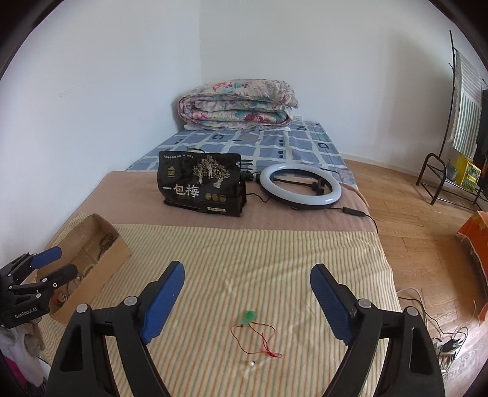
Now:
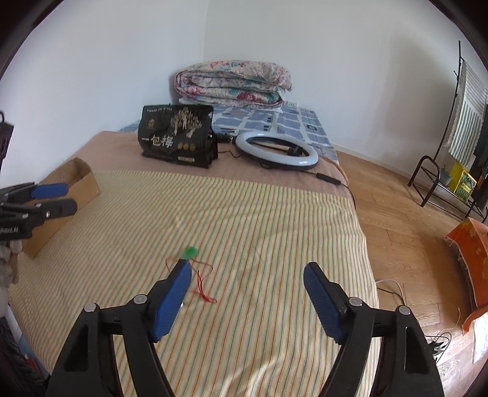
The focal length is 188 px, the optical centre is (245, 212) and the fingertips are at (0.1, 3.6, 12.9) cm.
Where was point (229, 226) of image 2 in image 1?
[278, 284]
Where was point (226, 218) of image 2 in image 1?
[274, 276]
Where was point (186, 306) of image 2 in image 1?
[256, 364]
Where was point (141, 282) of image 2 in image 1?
[208, 350]
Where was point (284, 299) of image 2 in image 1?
[333, 342]
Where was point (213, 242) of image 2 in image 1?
[267, 302]
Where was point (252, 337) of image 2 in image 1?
[314, 377]
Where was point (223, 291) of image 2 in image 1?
[285, 346]
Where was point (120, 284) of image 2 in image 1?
[187, 354]
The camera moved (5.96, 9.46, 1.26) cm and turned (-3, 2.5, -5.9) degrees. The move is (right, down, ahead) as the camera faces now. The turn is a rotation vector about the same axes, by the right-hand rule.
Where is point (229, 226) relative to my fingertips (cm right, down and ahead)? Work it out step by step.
Match in image 1: (278, 284)
Lens distortion: too large to triangulate
Depth: about 31.3 cm
Right of the camera: about -2.7 cm
Down from the camera: about 2.5 cm
From the fingertips = (right, down, depth) - fingertips = (-2.7, 2.5, 31.3) - (0.1, 3.6, 12.9) = (-2.8, -1.1, 18.4) cm
If I closed now, would that point be between the fingertips? no
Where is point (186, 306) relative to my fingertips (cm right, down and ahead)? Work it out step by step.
Match in image 1: (256, 364)
Lens distortion: too large to triangulate
Depth: about 21.0 cm
Right of the camera: about -7.6 cm
Down from the camera: about 12.1 cm
From the fingertips = (right, down, depth) - fingertips = (-7.6, 12.1, 21.0) - (0.1, 3.6, 12.9) = (-7.7, 8.5, 8.1) cm
If I closed now, would that point be between the fingertips? no
